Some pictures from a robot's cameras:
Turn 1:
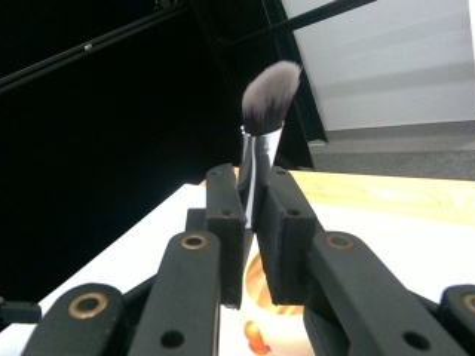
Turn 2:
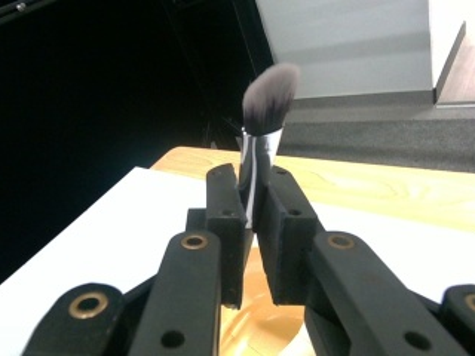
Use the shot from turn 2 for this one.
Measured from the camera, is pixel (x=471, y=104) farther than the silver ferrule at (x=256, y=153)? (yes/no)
yes
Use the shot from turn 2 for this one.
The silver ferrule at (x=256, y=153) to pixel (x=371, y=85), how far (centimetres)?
About 173.0 cm, straight-line.
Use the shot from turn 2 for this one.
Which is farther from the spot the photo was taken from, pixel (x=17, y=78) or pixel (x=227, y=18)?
Pixel (x=227, y=18) is the farther one.
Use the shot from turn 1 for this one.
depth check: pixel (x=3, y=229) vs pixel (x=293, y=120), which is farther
Farther: pixel (x=293, y=120)
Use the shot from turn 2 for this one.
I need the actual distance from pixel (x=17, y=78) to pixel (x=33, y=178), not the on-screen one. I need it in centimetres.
Just about 31.7 cm.
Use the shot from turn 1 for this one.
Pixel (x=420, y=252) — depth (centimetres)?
Its depth is about 31.1 cm.
